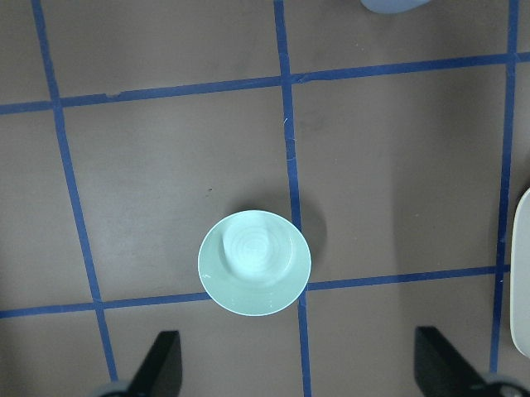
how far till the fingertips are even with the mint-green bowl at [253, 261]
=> Estimated 0.287 metres.
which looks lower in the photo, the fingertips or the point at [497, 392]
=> The point at [497, 392] is lower in the photo.
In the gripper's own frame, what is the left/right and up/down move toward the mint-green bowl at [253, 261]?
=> It's 0.028 metres to the left and 0.048 metres down in the gripper's frame.
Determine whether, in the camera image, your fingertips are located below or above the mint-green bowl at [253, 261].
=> In the camera image, the fingertips are below the mint-green bowl at [253, 261].
